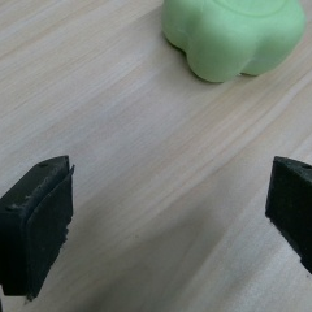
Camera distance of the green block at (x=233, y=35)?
0.118 m from the camera.

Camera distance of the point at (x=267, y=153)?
0.139 m from the camera.

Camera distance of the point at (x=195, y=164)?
0.132 m from the camera.

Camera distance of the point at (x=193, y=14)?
0.123 m from the camera.

